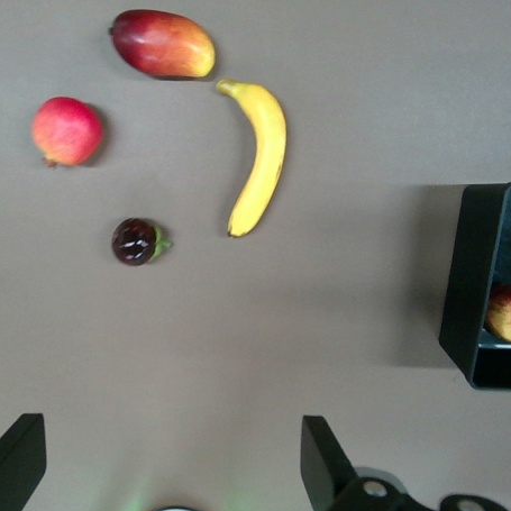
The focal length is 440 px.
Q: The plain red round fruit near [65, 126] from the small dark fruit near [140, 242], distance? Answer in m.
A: 0.159 m.
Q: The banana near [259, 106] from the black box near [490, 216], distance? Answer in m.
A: 0.284 m.
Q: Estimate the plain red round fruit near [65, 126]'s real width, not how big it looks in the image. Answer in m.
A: 0.080 m.
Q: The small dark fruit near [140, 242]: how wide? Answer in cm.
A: 6.5 cm.
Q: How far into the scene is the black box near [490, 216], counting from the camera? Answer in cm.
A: 47.4 cm.
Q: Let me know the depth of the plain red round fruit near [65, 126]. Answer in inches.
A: 19.6 in.
